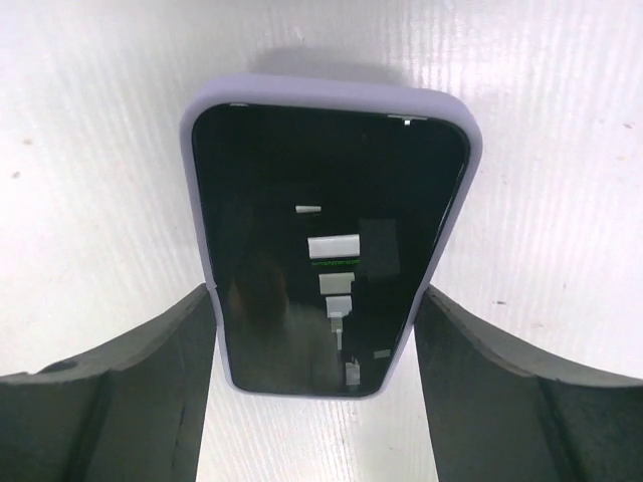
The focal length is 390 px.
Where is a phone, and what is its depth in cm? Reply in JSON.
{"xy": [329, 185], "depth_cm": 10.3}
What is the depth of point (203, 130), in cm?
9.3
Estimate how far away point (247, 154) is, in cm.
9.7
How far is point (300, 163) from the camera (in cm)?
9.9
